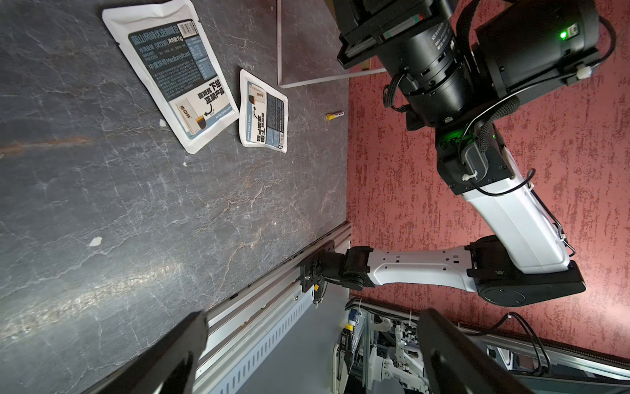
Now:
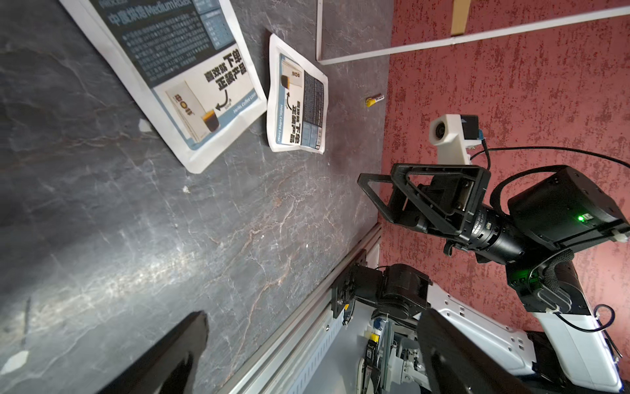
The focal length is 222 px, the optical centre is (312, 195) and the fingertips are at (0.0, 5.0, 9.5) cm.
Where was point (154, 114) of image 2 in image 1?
[169, 116]
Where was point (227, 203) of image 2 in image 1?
[211, 178]
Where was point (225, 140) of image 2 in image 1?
[210, 135]
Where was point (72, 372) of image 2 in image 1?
[120, 259]
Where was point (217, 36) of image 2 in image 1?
[205, 72]
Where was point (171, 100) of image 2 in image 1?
[178, 109]
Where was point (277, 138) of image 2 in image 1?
[246, 137]
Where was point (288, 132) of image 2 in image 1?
[255, 134]
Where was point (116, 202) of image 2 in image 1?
[146, 165]
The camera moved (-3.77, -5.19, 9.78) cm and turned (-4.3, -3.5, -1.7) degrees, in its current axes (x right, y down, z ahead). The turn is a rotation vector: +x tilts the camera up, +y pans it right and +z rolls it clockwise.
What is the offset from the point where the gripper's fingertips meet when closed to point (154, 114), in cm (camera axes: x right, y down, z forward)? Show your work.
Same point in image 1: (169, 116)
Lens distortion: small
With the camera's turn undone = (169, 116) rotated by (4.3, 3.5, 1.7) degrees = (186, 96)
Shift in x = 186 - 154 = 32 px
Pixels from centre = 186 - 312 = -126 px
Depth = (focal length × move right - pixels from centre × move ahead) / shift = (222 × (-3.77) - (-126) × 9.78) / 32 = (-836.94 - (-1232.28)) / 32 = 395.34 / 32 = 12.4 cm
Right of the camera ≈ -8.9 cm
Down from the camera ≈ -4.2 cm
From the fingertips = (right, down, depth) - fingertips = (-8.9, -4.2, 12.4) - (0.0, 5.0, 9.5) = (-8.9, -9.2, 2.9) cm
Between the fingers? no
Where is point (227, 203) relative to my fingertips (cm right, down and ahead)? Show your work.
Same point in image 1: (211, 178)
Lens distortion: small
With the camera's turn undone = (211, 178) rotated by (4.3, 3.5, 1.7) degrees = (227, 159)
Shift in y = 159 - 203 = -44 px
Pixels from centre = 159 - 195 = -36 px
Depth = (focal length × move down - pixels from centre × move ahead) / shift = (222 × (-5.19) - (-36) × 9.78) / (-44) = (-1152.18 - (-352.08)) / (-44) = -800.1 / (-44) = 18.2 cm
Right of the camera = (x - centre x) × depth / focal length = (227 - 312) × 18.2 / 222 = -7.0 cm
Down from the camera = (y - centre y) × depth / focal length = (203 - 195) × 18.2 / 222 = 0.7 cm
From the fingertips = (right, down, depth) - fingertips = (-7.0, 0.7, 18.2) - (0.0, 5.0, 9.5) = (-7.0, -4.3, 8.7) cm
Between the fingers? no
